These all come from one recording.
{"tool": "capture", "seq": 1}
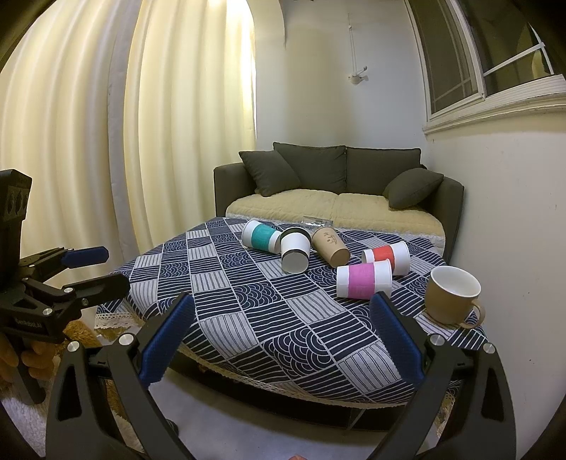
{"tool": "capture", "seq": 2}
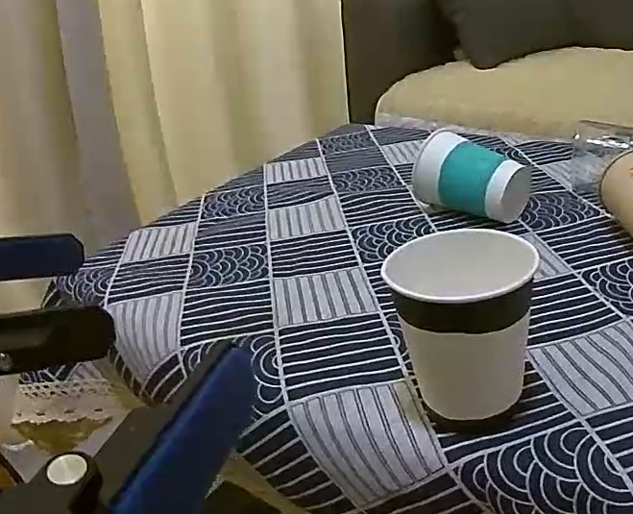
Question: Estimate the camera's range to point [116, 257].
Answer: 572 mm.

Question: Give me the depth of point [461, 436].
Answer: It's 299 mm away.

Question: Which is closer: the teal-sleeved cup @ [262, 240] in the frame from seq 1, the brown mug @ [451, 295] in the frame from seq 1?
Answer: Should be the brown mug.

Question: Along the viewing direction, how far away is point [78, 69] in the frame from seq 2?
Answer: Somewhere near 880 mm.

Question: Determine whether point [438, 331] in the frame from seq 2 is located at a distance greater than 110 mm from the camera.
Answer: yep

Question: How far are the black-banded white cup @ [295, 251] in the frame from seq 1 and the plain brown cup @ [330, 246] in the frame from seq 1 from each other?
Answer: About 83 mm apart.

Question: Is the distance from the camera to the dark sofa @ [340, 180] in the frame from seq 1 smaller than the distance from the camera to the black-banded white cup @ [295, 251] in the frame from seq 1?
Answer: nope

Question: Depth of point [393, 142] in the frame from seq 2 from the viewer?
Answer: The depth is 760 mm.

